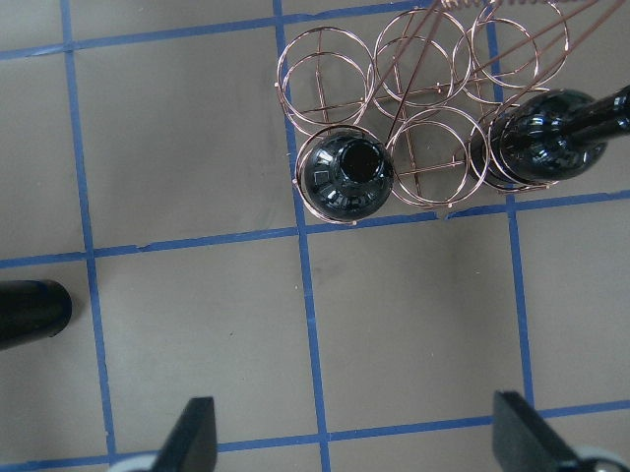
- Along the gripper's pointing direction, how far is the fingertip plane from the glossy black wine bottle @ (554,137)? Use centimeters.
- About 19.0 centimeters, forward only.
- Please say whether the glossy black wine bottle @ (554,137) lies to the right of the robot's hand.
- yes
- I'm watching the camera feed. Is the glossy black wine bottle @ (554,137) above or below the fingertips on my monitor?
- The glossy black wine bottle @ (554,137) appears above the fingertips in the camera image.
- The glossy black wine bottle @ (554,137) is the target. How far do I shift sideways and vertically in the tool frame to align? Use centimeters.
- It's 16.5 centimeters to the right and 11.6 centimeters up in the gripper's frame.
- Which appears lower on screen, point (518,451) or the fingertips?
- Point (518,451) is lower in the picture.
